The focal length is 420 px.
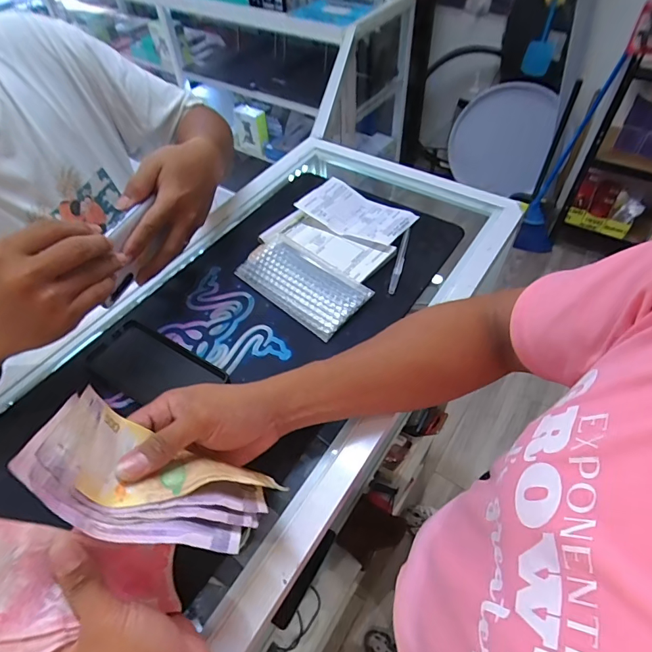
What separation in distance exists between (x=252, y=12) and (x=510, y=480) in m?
1.325

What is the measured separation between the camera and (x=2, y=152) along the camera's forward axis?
47.6cm

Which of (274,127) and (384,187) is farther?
(274,127)

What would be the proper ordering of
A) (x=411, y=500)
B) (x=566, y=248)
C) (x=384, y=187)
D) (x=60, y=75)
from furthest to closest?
(x=566, y=248)
(x=411, y=500)
(x=384, y=187)
(x=60, y=75)

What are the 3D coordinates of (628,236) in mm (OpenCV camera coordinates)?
(1307, -387, 1801)

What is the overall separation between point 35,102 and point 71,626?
535 mm

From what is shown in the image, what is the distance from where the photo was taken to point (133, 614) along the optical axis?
270 millimetres

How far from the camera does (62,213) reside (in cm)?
52.8

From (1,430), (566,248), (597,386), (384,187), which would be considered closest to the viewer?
(597,386)

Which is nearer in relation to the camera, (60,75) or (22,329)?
(22,329)

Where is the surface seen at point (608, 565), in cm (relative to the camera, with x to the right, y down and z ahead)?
(12.4, 10.5, 18.2)

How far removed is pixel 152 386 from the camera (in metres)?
0.453

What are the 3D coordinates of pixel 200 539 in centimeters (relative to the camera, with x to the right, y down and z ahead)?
(-8.2, 14.0, 27.3)

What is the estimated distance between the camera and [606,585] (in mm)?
181

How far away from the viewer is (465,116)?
2274mm

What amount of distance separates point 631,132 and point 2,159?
2.026 metres

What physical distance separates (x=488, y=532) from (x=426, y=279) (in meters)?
0.320

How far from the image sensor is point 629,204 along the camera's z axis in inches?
69.08

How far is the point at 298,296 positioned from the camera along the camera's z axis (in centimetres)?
50.8

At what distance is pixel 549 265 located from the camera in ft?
6.630

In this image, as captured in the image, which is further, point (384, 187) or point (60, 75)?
point (384, 187)

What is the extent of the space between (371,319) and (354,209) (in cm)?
20.0

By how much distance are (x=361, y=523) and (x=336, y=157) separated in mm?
834
